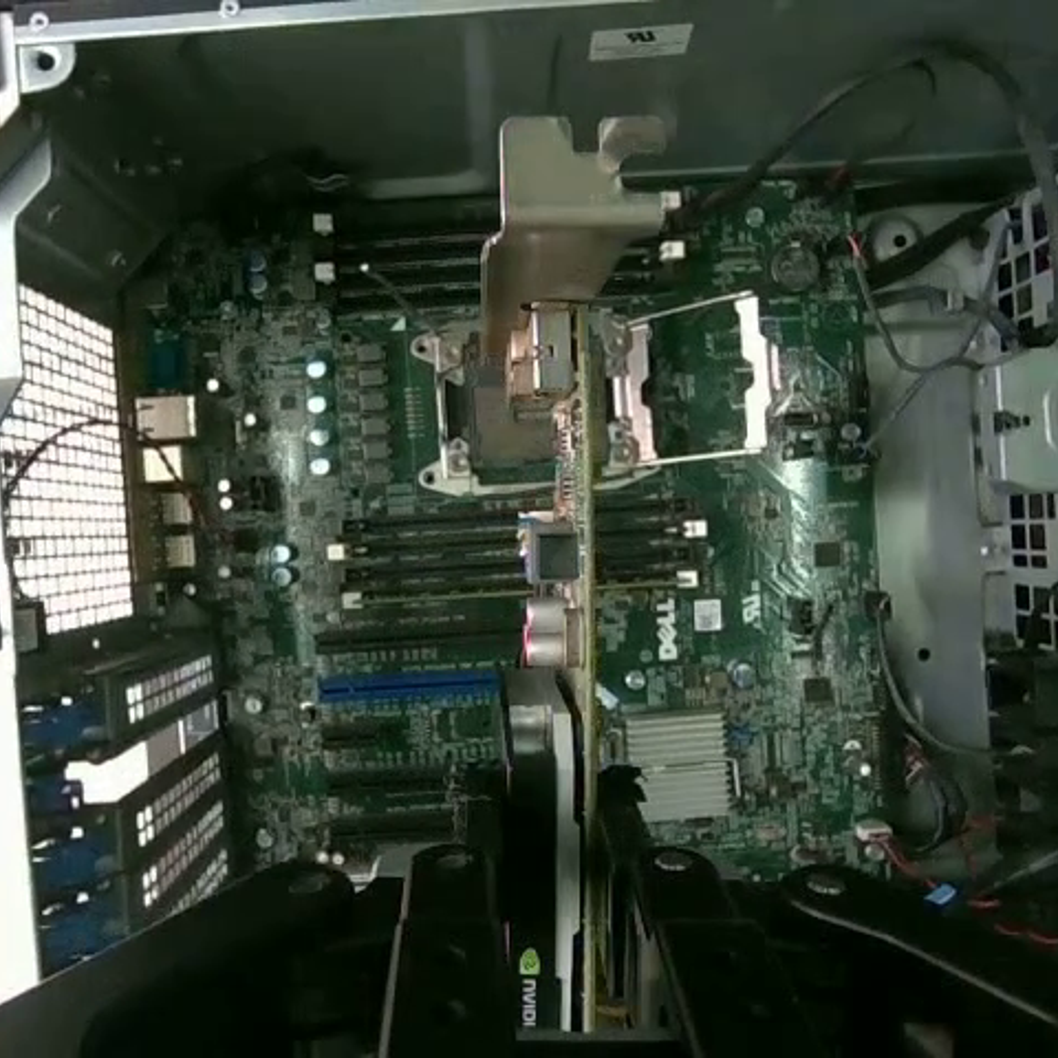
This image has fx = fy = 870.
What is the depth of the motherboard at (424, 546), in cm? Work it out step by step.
Physical size ≈ 30.2 cm
Opposite edges: (158, 559), (871, 526)
Size in the image = √((871 − 158)² + (559 − 526)²) = 714 px
Distance from the camera = focal length × physical size / size in the image = 870 × 30.2 / 714 = 36.8 cm
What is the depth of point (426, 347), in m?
0.37
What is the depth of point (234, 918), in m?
0.09
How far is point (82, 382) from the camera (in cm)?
30.8
